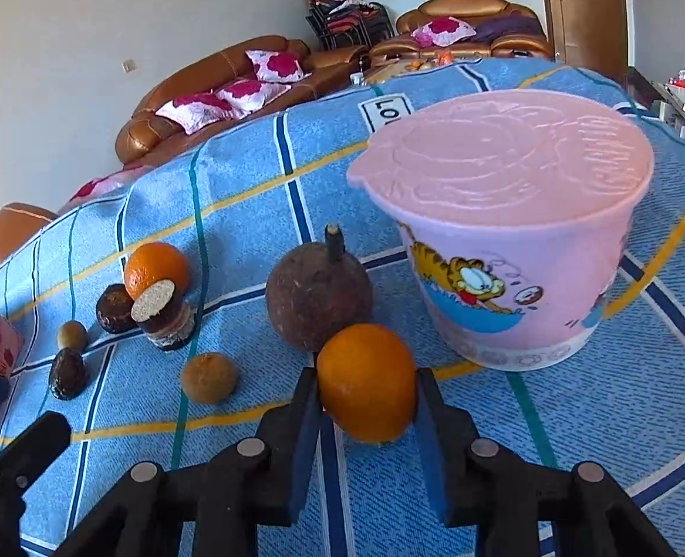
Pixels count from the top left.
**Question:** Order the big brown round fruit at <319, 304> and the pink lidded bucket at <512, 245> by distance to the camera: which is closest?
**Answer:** the pink lidded bucket

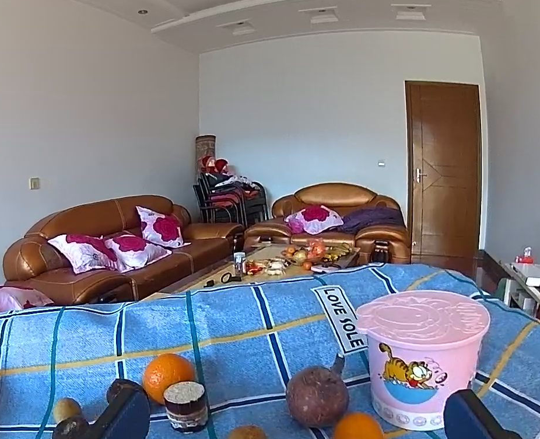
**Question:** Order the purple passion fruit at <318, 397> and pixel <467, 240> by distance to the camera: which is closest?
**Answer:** the purple passion fruit at <318, 397>

